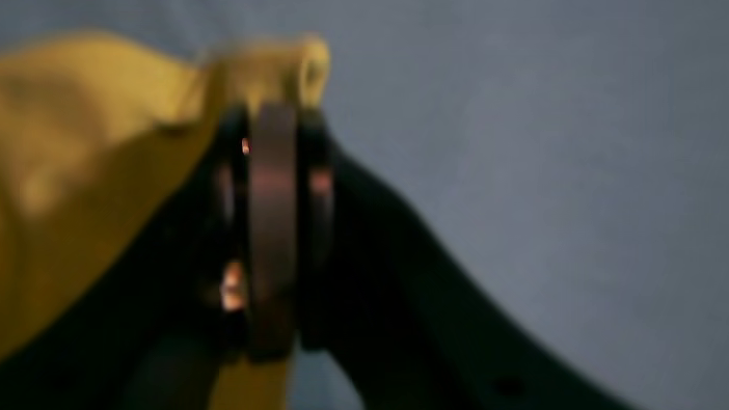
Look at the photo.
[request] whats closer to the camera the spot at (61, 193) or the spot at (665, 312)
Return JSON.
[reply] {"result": "spot at (61, 193)"}
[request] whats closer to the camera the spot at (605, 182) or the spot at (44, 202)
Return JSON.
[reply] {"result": "spot at (44, 202)"}
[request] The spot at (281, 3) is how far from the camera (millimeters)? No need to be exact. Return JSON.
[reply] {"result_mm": 132}
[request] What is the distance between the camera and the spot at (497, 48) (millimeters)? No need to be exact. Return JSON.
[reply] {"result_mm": 137}
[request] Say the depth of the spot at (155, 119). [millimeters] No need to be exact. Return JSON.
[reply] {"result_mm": 122}
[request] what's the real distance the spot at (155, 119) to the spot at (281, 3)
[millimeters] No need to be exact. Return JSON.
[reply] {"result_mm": 41}
